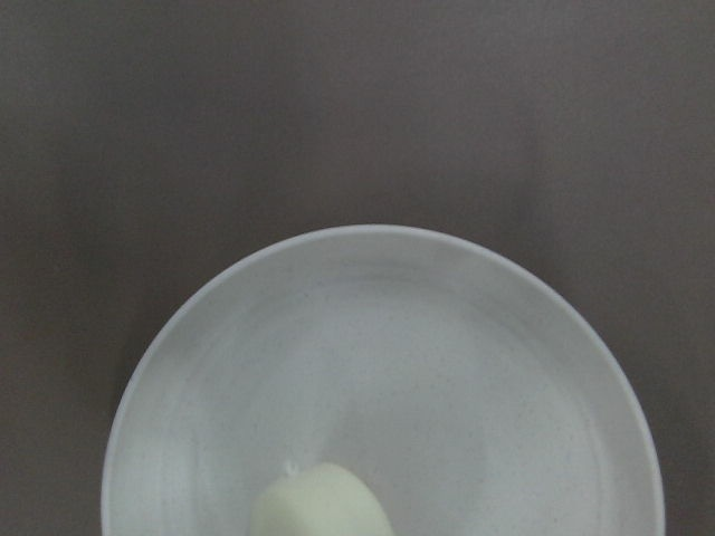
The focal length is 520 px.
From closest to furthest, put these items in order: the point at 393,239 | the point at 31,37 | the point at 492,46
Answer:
1. the point at 393,239
2. the point at 492,46
3. the point at 31,37

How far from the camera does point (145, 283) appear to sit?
22.5cm

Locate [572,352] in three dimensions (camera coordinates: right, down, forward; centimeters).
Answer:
(7.7, 3.1, 18.7)

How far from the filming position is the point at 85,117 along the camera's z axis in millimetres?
235

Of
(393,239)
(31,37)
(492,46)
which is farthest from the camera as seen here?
(31,37)

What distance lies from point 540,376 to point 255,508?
0.125 metres

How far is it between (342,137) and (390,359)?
95mm

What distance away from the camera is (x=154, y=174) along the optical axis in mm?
228

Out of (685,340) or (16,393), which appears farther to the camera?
(16,393)

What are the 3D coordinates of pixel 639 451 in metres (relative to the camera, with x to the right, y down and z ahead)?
(0.096, 0.063, 0.176)

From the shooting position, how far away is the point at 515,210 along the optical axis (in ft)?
0.693

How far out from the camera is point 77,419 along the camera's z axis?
0.736 ft

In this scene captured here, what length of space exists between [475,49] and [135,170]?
156 mm

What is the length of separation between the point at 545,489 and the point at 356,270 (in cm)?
11.1

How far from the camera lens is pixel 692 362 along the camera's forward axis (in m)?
0.200

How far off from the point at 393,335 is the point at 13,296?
0.171 m

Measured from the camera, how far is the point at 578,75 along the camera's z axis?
0.696 feet

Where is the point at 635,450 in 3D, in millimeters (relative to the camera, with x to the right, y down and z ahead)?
(95, 63, 177)

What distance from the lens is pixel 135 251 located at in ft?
0.744

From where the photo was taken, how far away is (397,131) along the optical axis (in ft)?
0.716

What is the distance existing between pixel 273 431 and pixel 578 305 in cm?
13.3

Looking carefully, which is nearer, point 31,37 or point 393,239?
point 393,239

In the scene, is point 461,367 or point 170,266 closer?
point 461,367
